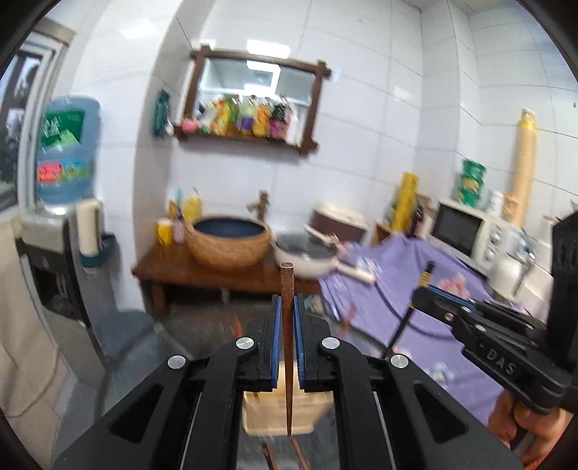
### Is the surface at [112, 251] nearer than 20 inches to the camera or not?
No

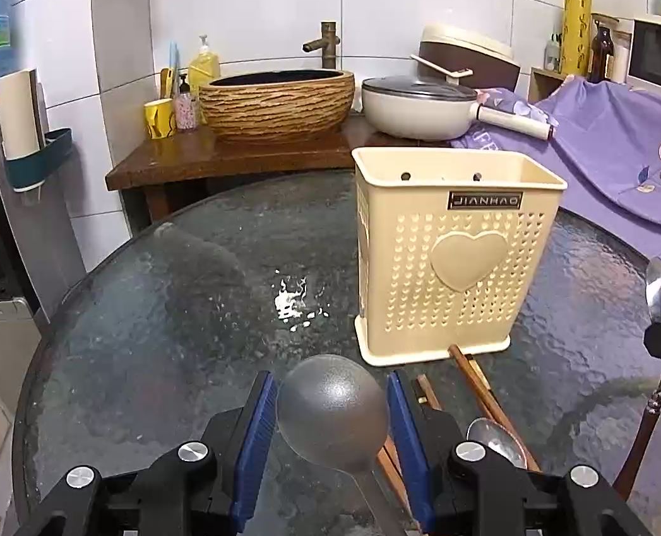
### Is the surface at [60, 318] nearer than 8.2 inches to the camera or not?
No

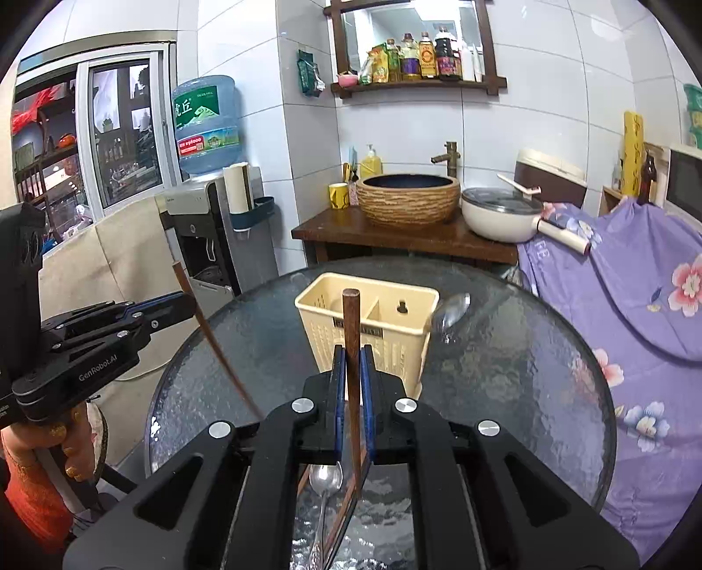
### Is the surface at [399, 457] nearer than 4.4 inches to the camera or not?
Yes

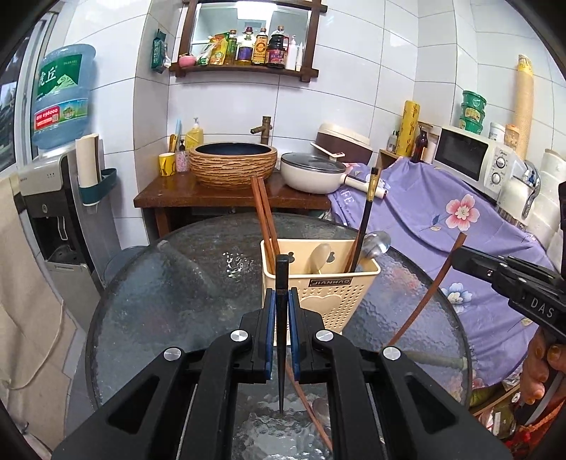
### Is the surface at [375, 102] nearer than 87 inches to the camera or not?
Yes

